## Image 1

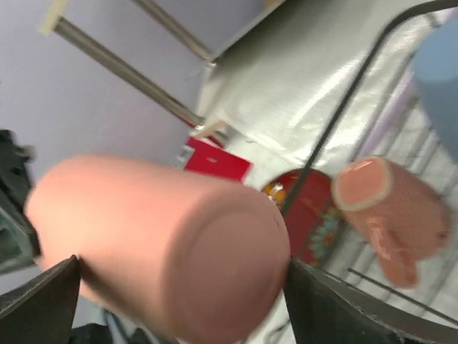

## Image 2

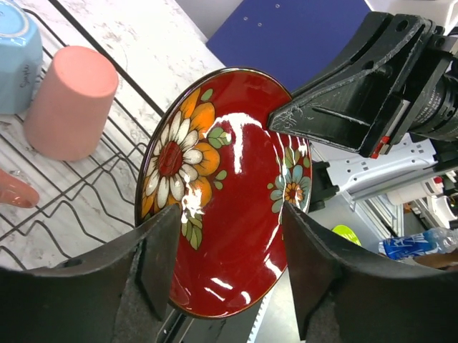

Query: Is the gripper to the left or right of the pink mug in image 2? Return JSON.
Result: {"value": "right"}
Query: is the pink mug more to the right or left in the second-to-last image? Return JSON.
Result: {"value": "right"}
